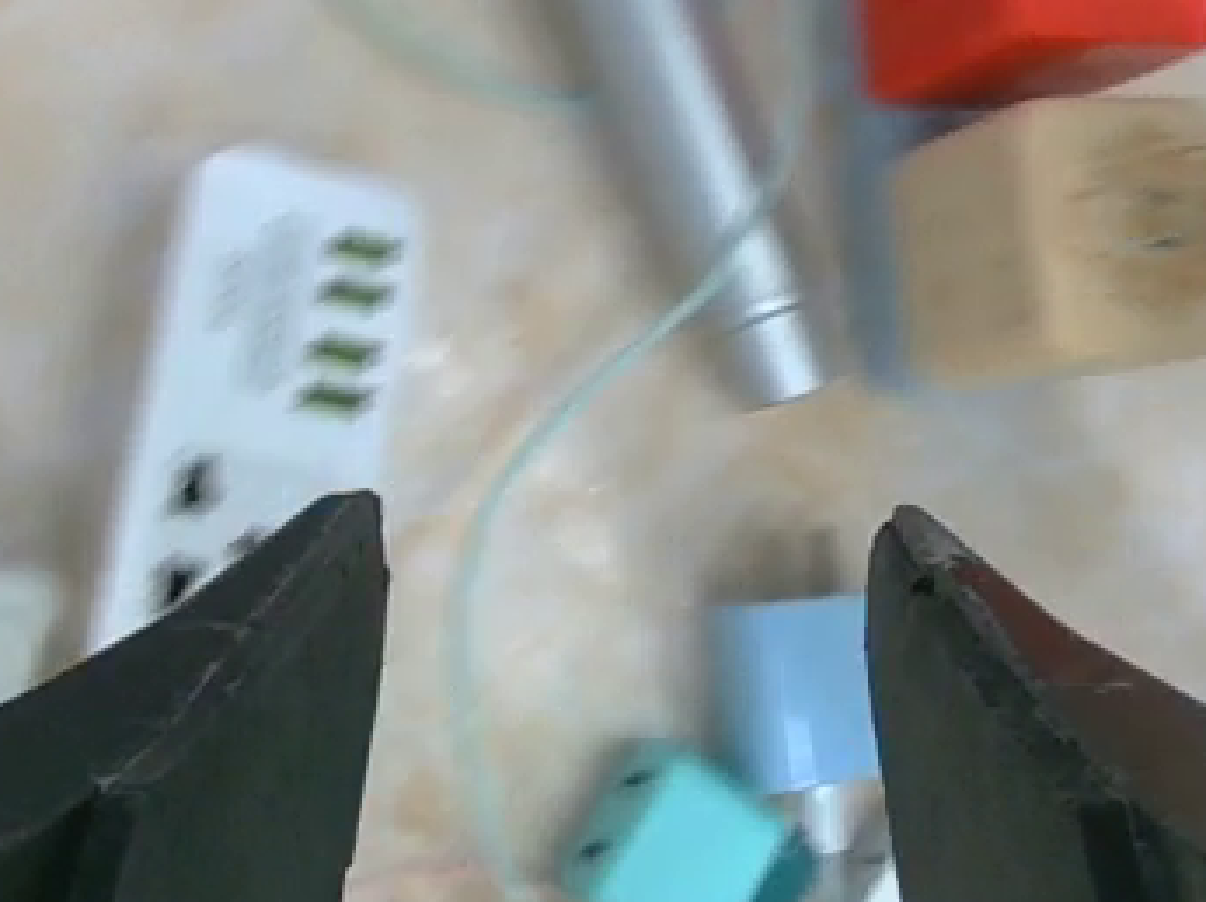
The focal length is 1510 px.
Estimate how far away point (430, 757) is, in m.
0.333
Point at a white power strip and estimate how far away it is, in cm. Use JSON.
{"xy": [287, 287], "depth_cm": 30.3}
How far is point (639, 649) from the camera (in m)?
0.354
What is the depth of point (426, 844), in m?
0.330
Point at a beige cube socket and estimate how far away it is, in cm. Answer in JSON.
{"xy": [1064, 207], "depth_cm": 30.9}
